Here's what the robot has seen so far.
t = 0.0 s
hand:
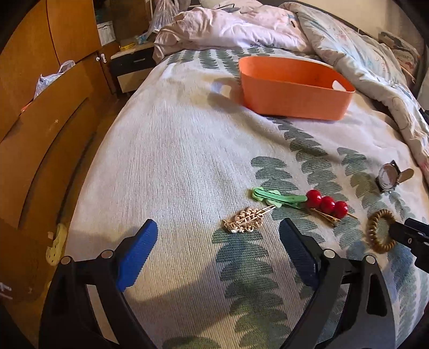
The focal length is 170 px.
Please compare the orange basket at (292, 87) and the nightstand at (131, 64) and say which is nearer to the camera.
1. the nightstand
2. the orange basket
2. the orange basket
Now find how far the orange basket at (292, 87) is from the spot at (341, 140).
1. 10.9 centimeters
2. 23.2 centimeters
1. 10.9 centimeters
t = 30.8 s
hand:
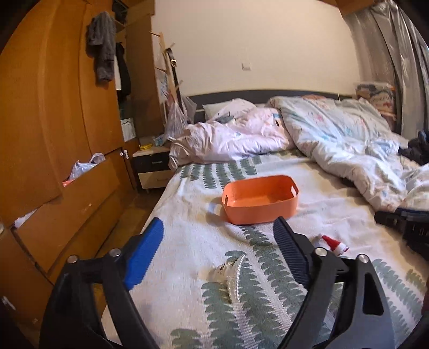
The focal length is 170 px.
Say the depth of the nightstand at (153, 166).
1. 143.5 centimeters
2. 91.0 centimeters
1. 143.5 centimeters
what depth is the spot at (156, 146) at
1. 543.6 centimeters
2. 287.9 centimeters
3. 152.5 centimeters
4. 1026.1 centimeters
3. 152.5 centimeters
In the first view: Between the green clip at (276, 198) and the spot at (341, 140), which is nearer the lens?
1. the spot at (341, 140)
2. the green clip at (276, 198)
2. the green clip at (276, 198)
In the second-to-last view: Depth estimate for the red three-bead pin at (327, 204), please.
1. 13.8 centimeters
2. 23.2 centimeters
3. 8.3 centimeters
1. 13.8 centimeters
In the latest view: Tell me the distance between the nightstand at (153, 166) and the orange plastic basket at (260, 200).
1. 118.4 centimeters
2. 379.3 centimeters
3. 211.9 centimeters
1. 118.4 centimeters
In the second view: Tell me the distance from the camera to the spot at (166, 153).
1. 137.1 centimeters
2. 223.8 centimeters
1. 137.1 centimeters
